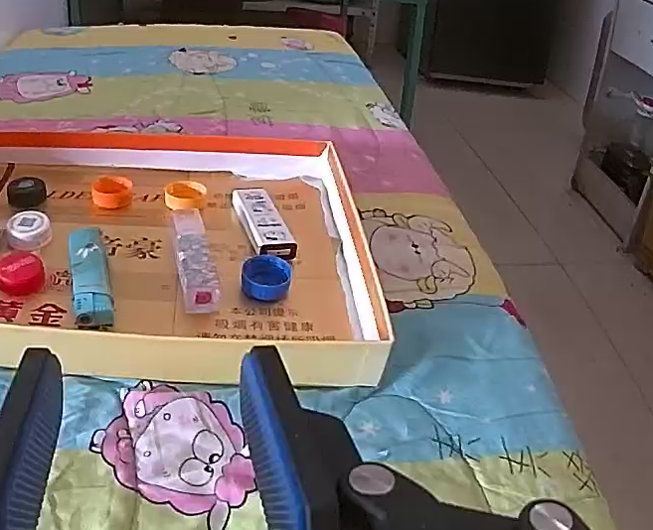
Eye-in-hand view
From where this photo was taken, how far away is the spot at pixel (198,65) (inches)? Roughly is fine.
28 in
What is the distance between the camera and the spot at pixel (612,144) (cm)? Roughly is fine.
163 cm
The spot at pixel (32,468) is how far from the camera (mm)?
87 mm
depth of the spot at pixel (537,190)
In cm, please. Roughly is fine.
174 cm
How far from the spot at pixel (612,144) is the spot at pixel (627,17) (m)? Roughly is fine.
0.37 m
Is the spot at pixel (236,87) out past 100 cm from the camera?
nope
